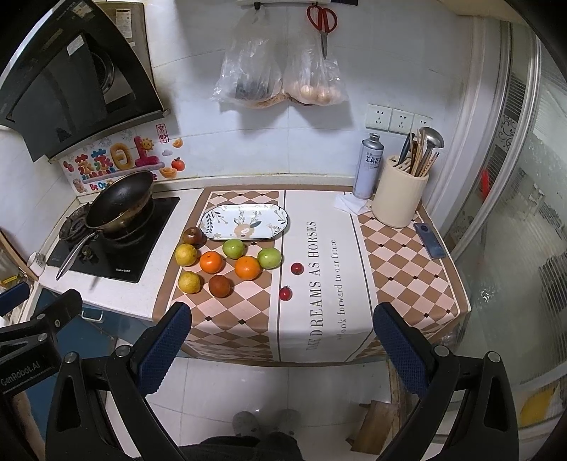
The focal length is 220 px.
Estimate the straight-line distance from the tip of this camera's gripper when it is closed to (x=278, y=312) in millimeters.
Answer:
378

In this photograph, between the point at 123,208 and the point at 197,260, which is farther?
the point at 123,208

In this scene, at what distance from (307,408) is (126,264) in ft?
3.475

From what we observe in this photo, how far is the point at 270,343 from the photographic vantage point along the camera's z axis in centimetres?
49.4

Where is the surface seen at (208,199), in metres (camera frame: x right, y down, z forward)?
(-0.276, -0.152, 0.775)

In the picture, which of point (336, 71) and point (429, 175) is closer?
point (336, 71)

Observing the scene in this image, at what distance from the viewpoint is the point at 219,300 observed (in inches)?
19.85

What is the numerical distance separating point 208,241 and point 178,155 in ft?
1.262

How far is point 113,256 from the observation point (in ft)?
1.936

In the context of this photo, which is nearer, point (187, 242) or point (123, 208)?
point (187, 242)

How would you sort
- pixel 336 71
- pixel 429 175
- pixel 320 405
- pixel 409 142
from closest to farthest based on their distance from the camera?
pixel 336 71 < pixel 409 142 < pixel 429 175 < pixel 320 405

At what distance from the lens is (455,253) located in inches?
24.71

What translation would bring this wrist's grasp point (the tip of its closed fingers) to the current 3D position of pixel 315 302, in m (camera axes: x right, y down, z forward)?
(0.077, 0.109, 0.370)

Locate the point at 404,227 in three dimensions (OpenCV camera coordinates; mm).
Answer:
(410, -46, 655)

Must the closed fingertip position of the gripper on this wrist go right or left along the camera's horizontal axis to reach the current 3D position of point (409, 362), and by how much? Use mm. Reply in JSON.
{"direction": "right", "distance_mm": 50}

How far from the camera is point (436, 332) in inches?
19.82

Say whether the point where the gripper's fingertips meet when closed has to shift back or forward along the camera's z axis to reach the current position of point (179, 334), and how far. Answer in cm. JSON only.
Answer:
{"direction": "back", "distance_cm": 3.5}

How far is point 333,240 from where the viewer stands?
0.627 m

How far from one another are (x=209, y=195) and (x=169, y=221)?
0.184 meters

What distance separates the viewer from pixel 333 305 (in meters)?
0.493

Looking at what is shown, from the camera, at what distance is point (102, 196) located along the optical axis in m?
0.629

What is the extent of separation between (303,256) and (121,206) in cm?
71.2

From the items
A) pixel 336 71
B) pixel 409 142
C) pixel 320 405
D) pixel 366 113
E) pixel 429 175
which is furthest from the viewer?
pixel 320 405

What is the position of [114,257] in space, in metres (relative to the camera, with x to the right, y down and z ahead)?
(-0.577, 0.059, 0.588)

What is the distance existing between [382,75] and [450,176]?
0.421m

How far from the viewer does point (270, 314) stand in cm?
48.3

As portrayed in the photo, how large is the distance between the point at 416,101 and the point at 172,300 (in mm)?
968
